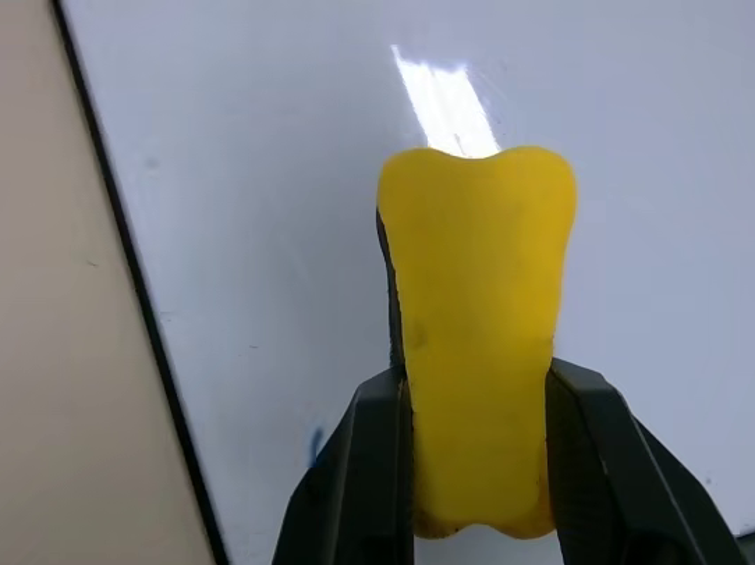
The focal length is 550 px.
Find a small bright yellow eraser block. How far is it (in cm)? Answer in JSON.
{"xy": [475, 228], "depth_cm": 9.0}
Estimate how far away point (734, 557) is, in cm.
6.1
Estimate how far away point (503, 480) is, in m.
0.09
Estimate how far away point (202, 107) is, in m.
0.16
